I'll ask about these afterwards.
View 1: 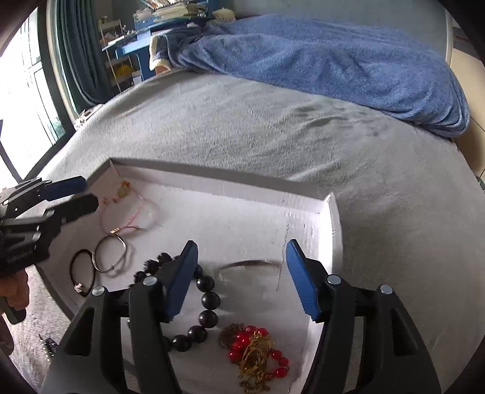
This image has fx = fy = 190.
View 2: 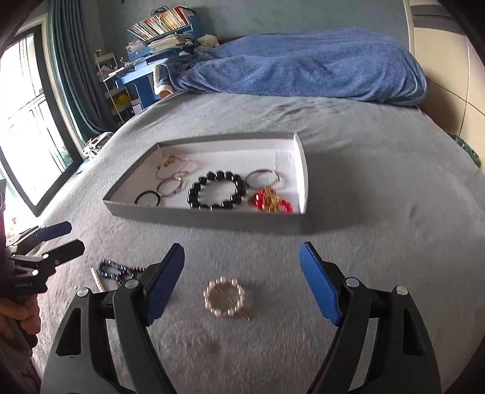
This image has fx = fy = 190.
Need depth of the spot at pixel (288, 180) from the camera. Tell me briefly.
About 10.2 in from the camera.
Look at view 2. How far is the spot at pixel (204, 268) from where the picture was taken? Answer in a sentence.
That's 7.2 in.
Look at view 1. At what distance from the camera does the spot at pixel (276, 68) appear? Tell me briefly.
Approximately 20.5 in.
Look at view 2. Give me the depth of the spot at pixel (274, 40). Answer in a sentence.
Its depth is about 28.7 in.
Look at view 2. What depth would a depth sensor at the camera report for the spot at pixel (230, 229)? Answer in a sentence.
The spot at pixel (230, 229) sits about 8.2 in away.
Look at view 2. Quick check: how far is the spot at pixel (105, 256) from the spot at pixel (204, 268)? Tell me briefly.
Around 6.2 in, point to point.
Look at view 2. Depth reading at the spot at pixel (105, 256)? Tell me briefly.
8.1 in.
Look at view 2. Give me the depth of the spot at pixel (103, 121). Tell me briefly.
Somewhere near 58.3 in.
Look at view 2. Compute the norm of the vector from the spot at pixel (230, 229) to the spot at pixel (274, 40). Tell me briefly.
Roughly 41.4 in in a straight line.
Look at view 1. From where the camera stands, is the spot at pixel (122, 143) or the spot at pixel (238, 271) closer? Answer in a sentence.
The spot at pixel (238, 271) sits closer.
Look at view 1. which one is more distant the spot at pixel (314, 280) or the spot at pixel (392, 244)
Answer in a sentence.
The farther one is the spot at pixel (392, 244).
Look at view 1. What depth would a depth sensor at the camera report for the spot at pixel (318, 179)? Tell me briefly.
Close to 8.6 in.
